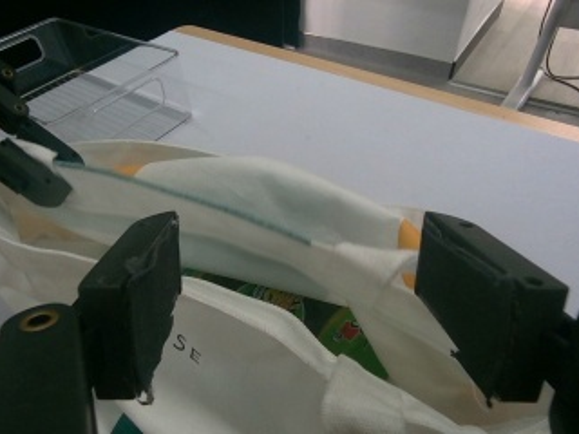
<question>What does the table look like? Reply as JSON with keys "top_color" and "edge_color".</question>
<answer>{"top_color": "white", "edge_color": "light wood"}</answer>
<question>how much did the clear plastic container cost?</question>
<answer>Can't tell from the photo.</answer>
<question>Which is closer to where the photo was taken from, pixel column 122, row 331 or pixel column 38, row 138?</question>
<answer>pixel column 122, row 331</answer>
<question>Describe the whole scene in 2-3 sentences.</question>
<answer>A whitish fabric bag lies open in front of two black gripper fingers, with something green and patterned visible inside it. Behind it is a white tabletop with a clear plastic container at the far left. Another black gripper-like part is at the left edge, touching the bag.</answer>
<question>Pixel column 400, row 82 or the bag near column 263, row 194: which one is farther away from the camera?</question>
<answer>pixel column 400, row 82</answer>
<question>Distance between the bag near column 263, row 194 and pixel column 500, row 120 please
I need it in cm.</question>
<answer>29.9 cm</answer>
